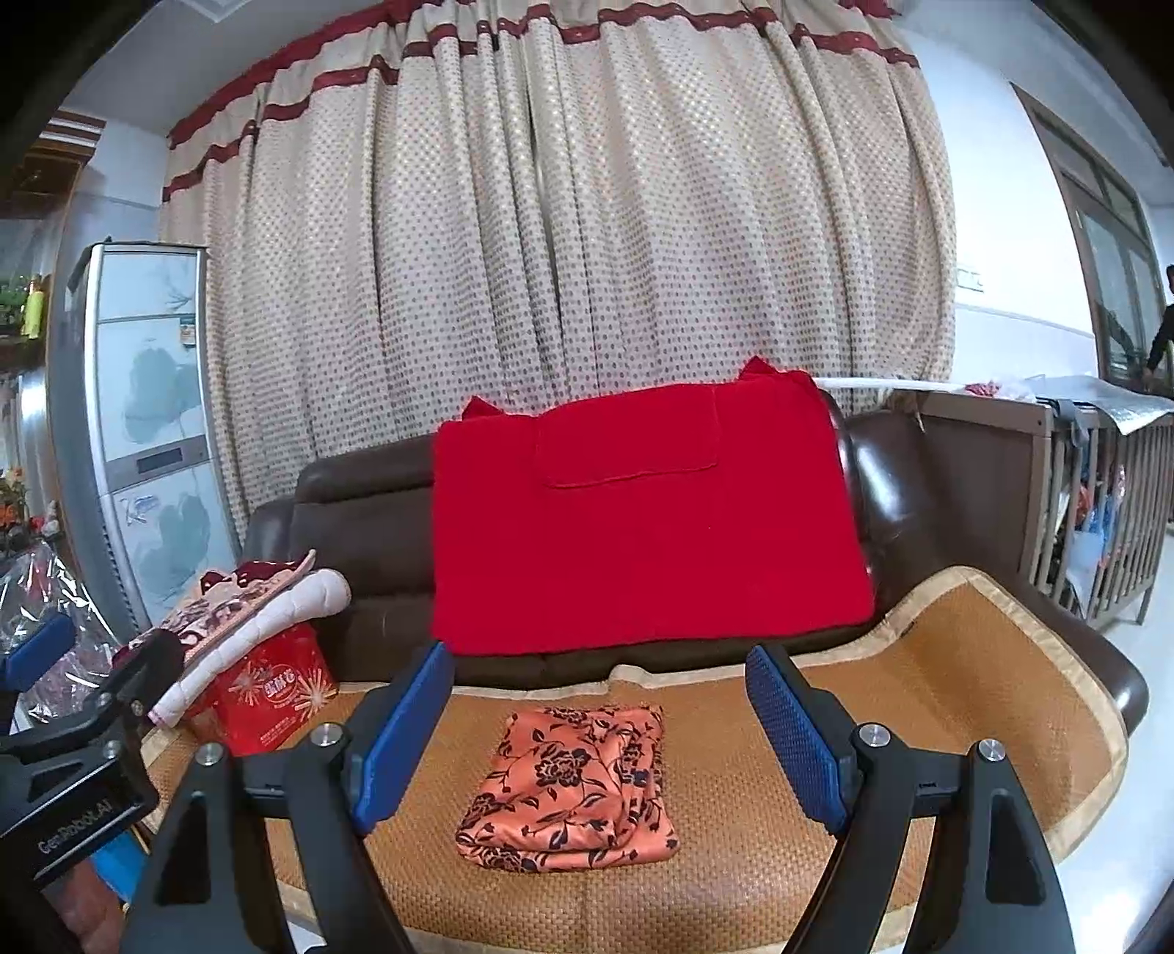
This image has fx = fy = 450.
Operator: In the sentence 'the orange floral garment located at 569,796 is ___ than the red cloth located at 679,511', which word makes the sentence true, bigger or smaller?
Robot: smaller
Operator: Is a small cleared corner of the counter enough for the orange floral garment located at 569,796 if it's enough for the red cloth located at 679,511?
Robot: yes
